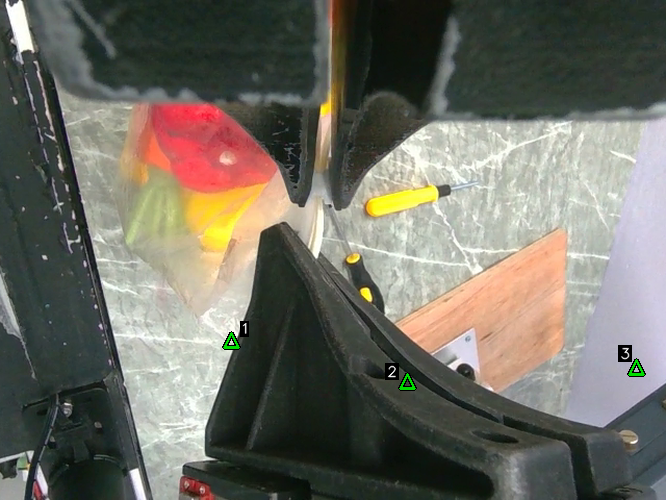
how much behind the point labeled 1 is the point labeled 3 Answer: 28.1 cm
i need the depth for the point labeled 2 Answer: 10.7 cm
